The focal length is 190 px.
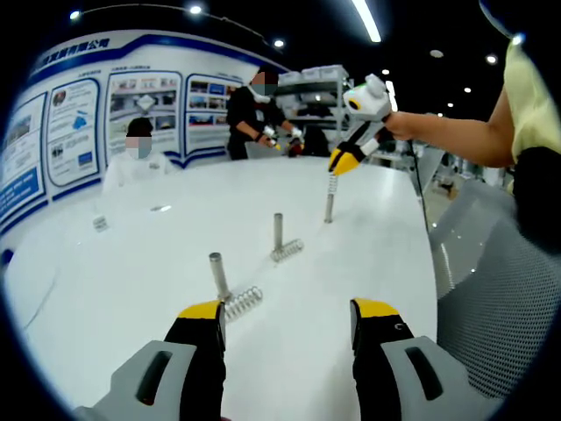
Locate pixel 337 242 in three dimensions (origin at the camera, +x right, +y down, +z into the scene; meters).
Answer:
(0.088, 0.046, 0.301)

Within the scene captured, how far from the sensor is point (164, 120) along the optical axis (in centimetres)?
162.1

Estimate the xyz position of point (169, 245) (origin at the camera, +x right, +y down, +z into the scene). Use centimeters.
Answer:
(-19.3, 5.0, 26.8)

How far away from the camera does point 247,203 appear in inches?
18.21

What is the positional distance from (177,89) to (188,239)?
2.305 m

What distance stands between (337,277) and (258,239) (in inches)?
5.71

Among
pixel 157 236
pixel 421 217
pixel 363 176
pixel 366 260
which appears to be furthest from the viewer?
pixel 363 176

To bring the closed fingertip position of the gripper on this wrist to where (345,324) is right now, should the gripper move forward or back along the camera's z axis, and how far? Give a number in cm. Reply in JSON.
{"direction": "forward", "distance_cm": 3.9}

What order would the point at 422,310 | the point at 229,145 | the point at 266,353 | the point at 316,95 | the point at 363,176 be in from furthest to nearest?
the point at 316,95, the point at 229,145, the point at 363,176, the point at 422,310, the point at 266,353

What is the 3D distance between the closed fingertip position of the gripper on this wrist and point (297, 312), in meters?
0.070

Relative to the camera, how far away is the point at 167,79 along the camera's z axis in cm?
140.8

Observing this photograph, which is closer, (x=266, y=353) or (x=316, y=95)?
(x=266, y=353)

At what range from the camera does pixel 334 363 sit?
0.116 meters

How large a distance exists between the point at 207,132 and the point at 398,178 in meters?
2.276

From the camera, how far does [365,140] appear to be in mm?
281

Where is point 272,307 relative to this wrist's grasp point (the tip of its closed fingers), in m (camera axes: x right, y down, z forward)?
(-0.016, 0.038, 0.062)

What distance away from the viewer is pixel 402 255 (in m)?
0.258

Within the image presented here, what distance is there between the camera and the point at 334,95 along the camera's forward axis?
302.9cm

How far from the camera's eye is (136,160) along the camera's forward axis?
0.962m

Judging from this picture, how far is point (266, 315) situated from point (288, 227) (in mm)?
197

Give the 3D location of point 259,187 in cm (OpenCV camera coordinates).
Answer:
(-8.3, -9.2, 60.4)

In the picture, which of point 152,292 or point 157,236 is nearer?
point 152,292

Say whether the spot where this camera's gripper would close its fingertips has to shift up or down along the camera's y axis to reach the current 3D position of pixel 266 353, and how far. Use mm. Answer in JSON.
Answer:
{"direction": "down", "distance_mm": 59}

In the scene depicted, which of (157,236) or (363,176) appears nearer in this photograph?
(157,236)

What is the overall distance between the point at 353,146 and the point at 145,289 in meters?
0.388

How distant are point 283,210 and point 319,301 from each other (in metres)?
0.261

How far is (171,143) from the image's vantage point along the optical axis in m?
1.814
